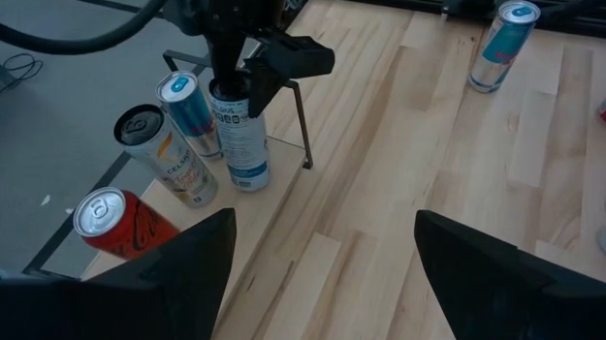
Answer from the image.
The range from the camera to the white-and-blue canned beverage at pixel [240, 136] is 35.5 cm.
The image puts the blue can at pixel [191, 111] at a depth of 39.0 cm.
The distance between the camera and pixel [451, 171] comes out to 47.3 cm.
